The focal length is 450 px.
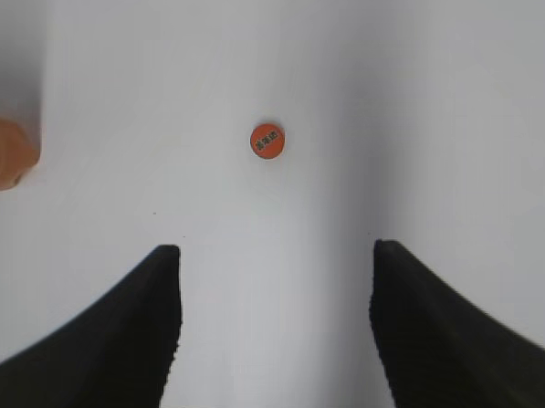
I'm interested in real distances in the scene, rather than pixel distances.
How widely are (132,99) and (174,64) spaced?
0.157ft

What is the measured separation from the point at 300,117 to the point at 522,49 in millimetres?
195

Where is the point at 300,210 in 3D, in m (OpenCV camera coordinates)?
(0.025, 0.006, 0.388)

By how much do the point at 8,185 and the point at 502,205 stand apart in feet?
1.373

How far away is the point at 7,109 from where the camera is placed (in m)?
0.396

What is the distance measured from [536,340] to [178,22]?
0.410 m

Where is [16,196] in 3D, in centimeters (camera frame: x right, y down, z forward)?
(-22.3, -0.7, 40.0)

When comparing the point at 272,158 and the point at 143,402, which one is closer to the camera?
the point at 143,402

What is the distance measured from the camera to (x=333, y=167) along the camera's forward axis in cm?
38.5

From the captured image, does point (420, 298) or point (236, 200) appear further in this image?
point (236, 200)

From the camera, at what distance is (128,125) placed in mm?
391

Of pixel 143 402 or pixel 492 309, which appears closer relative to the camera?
pixel 143 402

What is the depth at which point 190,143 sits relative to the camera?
0.389 m

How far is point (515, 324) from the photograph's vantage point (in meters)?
0.386

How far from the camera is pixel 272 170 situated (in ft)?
1.271

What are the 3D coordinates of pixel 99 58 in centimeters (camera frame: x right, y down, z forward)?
(-14.9, -12.6, 38.9)

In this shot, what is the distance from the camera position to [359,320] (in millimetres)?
392

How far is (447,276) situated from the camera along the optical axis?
0.386 m

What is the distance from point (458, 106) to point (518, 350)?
0.344 meters

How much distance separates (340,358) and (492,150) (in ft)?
0.724

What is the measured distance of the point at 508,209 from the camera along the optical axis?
1.247ft
